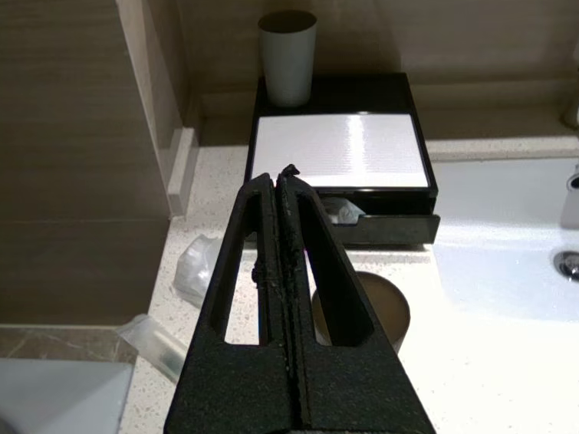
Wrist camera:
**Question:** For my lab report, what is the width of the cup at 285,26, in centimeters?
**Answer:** Roughly 6.6 cm.

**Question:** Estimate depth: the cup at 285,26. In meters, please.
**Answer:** Roughly 0.649 m.

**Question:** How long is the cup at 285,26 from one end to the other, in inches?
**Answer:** Roughly 4.8 in.

